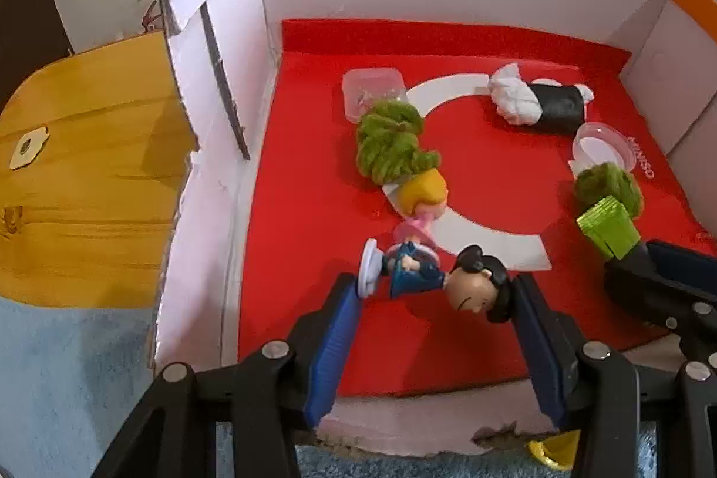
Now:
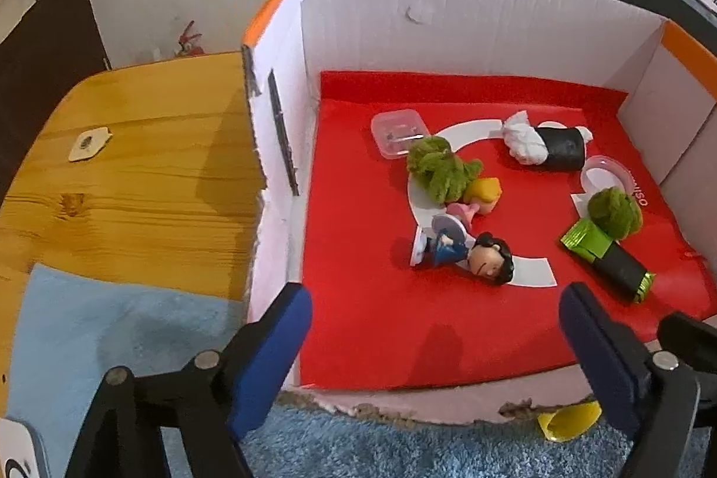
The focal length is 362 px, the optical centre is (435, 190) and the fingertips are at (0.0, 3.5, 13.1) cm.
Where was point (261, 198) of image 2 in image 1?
[189, 161]
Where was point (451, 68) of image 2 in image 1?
[433, 16]
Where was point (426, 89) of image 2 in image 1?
[406, 40]
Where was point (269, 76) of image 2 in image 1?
[200, 13]
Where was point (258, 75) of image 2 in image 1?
[178, 9]
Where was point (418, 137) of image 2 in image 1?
[393, 94]
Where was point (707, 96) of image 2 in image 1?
out of view
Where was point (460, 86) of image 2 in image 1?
[445, 36]
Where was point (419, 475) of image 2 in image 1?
out of view
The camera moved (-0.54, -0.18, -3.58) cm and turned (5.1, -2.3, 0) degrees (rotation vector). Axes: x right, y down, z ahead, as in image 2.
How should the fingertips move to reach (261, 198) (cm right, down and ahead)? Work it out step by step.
In image 1: (189, 161)
Lens distortion: too large to triangulate
Depth ~ 14.5 cm
Right of the camera ~ -7.6 cm
Down from the camera ~ 0.4 cm
From the fingertips = (right, down, depth) - fingertips = (-7.6, 0.4, 14.5) - (0.0, 3.5, 13.1) = (-7.6, -3.1, 1.4) cm
Between the fingers? no
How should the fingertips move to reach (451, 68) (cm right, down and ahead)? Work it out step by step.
In image 1: (433, 16)
Lens distortion: too large to triangulate
Depth ~ 25.4 cm
Right of the camera ~ 1.2 cm
Down from the camera ~ -8.9 cm
From the fingertips = (right, down, depth) - fingertips = (1.2, -8.9, 25.4) - (0.0, 3.5, 13.1) = (1.2, -12.4, 12.3) cm
Between the fingers? no
